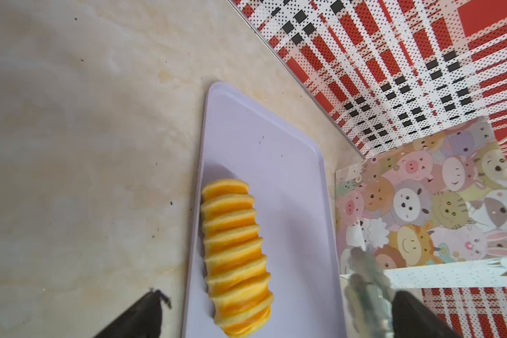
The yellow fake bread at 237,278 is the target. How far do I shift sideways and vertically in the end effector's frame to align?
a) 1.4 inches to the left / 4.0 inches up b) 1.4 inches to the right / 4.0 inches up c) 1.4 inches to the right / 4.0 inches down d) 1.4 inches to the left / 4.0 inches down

d

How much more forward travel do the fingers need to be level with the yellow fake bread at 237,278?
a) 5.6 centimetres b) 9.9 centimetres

b

